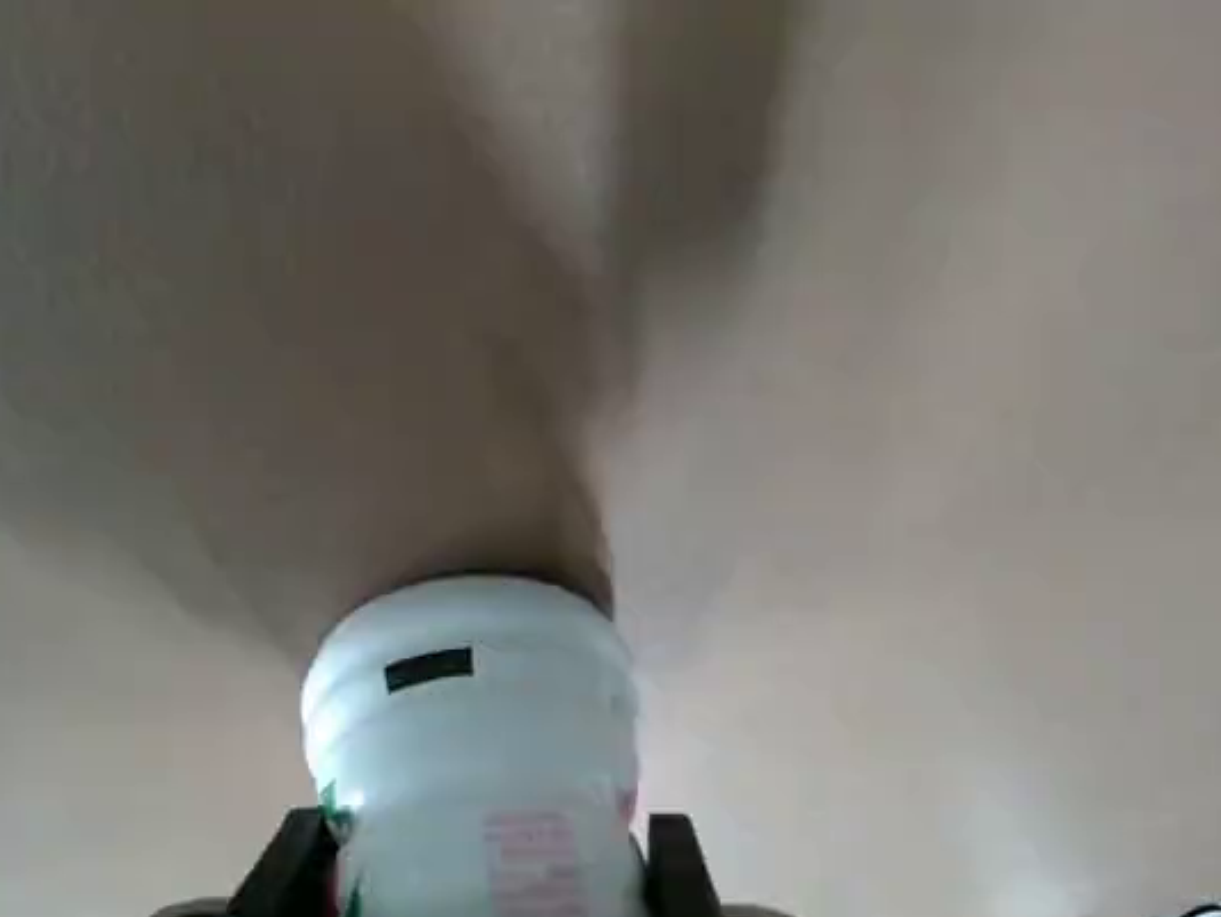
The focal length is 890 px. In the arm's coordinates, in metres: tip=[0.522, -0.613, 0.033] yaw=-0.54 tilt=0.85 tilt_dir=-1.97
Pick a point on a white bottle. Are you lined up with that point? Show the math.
White bottle: at (469, 703)
Going straight down, the gripper lands at: (471, 665)
Error right in the image ≈ -0.001 m
Error up in the image ≈ 0.031 m, ignoring height (the point only appears below the landing spot because of the viewpoint)
Image right, in the arm's axes = (cos(yaw), sin(yaw)) = (cos(-0.54), sin(-0.54)) = (0.858, -0.514)
Image up, in the arm's axes = (-sin(yaw), cos(yaw)) = (0.514, 0.858)
Move = error right · image right + error up · image up = -0.001 · (0.858, -0.514) + 0.031 · (0.514, 0.858) = (0.015, 0.027) m
Goal = tip + move = (0.522, -0.613) + (0.015, 0.027) = (0.537, -0.586) m
Length of the move = √(0.015² + 0.027²) = 0.031 m
Lined up (within 0.02 m)? 0.031 ≥ 0.02, so no
